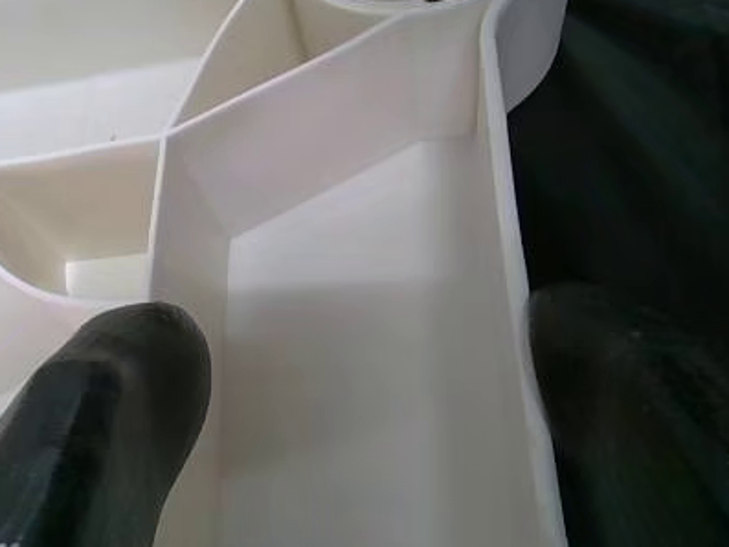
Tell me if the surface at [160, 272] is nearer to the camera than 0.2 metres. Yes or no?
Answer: Yes.
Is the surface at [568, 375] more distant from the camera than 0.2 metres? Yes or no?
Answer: No.
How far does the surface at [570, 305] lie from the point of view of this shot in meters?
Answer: 0.092
